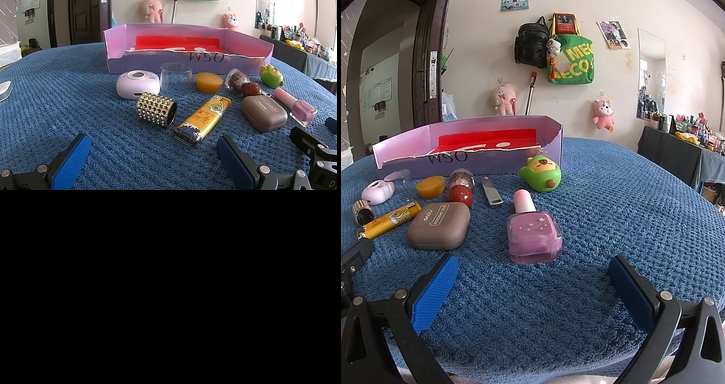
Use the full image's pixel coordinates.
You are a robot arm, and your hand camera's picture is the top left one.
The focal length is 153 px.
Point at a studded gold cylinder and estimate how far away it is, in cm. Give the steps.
Location: (156, 109)
Opposite edges: (151, 122), (159, 96)
Apparent size = sqrt((159 - 151)^2 + (122 - 96)^2) = 27 px
Real size ≈ 2.4 cm
Distance from the camera = focal length * real size / apparent size = 153 * 2.4 / 27 = 13.6 cm
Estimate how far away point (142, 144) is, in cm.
11.3
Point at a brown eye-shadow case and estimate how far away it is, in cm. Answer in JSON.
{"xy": [263, 113], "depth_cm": 11.8}
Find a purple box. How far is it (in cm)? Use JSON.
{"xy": [240, 63], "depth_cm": 23.0}
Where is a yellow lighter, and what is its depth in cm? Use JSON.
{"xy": [203, 120], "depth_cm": 12.4}
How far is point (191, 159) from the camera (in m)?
0.100
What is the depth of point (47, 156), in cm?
9.2
